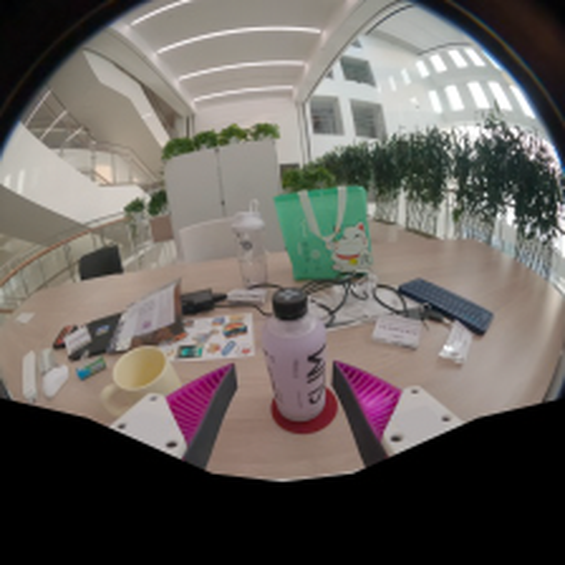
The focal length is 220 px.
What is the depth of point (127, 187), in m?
4.002
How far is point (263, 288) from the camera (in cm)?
60.2
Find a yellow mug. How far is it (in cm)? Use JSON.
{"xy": [145, 369], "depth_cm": 26.5}
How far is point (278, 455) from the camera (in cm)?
19.4
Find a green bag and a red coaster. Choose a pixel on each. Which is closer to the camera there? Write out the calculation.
Green bag: pixel (324, 230), depth ≈ 57.6 cm
Red coaster: pixel (326, 417), depth ≈ 24.1 cm
Comparison: 24.1 < 57.6
Closer: red coaster
